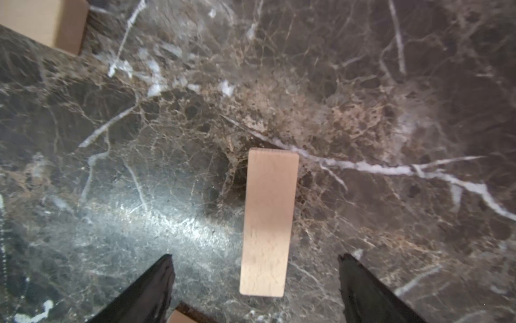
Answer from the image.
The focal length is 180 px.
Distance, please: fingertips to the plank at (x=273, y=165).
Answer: around 2.0 in
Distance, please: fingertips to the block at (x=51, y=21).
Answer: around 6.1 in
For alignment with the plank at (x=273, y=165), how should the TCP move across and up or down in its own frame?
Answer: 0.3 in right / 1.6 in up
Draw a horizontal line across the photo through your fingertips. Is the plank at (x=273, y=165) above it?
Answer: yes
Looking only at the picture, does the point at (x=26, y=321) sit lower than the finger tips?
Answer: yes
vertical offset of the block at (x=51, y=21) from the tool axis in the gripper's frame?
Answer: 4.2 in up
